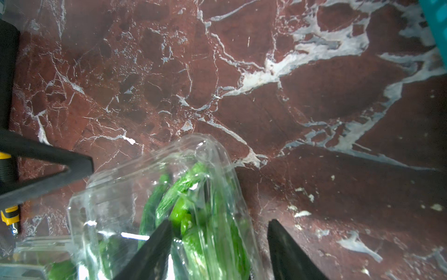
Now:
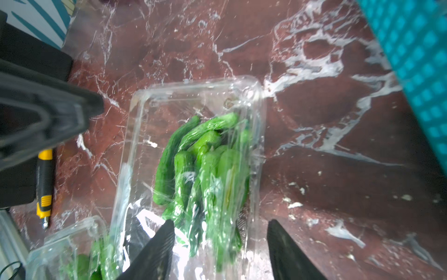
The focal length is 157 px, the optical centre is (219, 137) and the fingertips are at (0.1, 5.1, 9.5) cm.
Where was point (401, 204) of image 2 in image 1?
[428, 215]
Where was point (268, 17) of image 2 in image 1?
out of view
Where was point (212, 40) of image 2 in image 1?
[197, 4]
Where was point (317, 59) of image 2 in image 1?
[335, 31]
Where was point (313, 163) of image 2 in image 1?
[325, 166]
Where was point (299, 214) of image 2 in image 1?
[306, 224]
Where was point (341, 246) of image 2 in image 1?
[355, 259]
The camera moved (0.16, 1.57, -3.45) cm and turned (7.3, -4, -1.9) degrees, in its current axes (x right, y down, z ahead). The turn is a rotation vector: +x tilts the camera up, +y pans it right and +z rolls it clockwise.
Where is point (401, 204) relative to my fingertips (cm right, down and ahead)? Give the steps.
In image 1: (428, 215)
Lens distortion: small
Corrected for the turn = (428, 215) rotated by (-7.3, 4, 1.9) degrees = (479, 261)
Shift in x = 479 - 401 = 78 px
Pixels from centre = 479 - 219 = 260 px
Depth = (focal length * move right - pixels from centre * move ahead) / shift = (157 * 0.16 - 260 * (-3.45)) / 78 = (25.12 - (-897)) / 78 = 922.12 / 78 = 11.8 cm
Right of the camera: about 13.7 cm
Down from the camera: about 4.7 cm
From the fingertips = (right, down, depth) - fingertips = (13.7, 4.7, 11.8) - (0.1, 5.1, 9.5) = (13.6, -0.4, 2.3) cm
If I closed now, would that point be between the fingertips? no
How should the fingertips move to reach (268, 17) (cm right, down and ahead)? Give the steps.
In image 1: out of view, so can't triangulate
Estimated depth: about 18.3 cm
Right of the camera: about 5.7 cm
Down from the camera: about -13.0 cm
From the fingertips = (right, down, depth) - fingertips = (5.7, -13.0, 18.3) - (0.1, 5.1, 9.5) = (5.6, -18.1, 8.8) cm
If I closed now, would that point be between the fingertips? no
